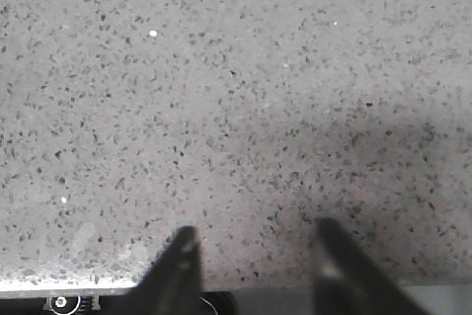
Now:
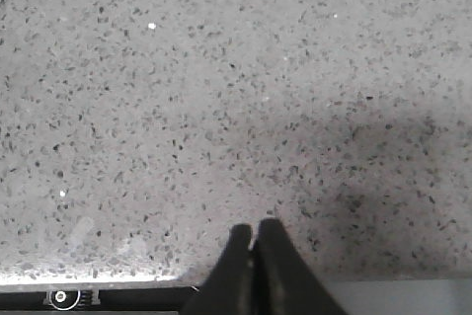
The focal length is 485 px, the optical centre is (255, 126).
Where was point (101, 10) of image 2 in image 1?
[102, 18]
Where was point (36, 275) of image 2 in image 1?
[37, 281]
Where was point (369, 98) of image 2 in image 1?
[369, 104]
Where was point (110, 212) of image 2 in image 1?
[111, 218]
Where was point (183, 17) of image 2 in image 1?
[183, 24]
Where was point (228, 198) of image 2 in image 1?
[229, 205]
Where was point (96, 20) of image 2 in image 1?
[98, 27]
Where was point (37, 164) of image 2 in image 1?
[38, 170]
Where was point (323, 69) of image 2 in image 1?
[323, 76]
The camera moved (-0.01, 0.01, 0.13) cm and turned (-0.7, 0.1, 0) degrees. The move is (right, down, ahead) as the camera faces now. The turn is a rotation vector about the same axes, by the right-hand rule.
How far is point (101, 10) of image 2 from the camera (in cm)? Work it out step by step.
Match in image 1: (102, 18)
Lens distortion: small
Corrected for the turn = (102, 18) rotated by (0.7, -0.1, 0) degrees = (101, 12)
Parallax in y = 12 - 10 = 2 px, too small to triangulate
Estimated depth ≈ 21.3 cm
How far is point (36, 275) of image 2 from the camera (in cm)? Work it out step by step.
Match in image 1: (37, 281)
Lens distortion: small
Corrected for the turn = (37, 281) rotated by (0.7, -0.1, 0) degrees = (37, 275)
Parallax in x = 37 - 36 = 1 px, too small to triangulate
Estimated depth ≈ 19.0 cm
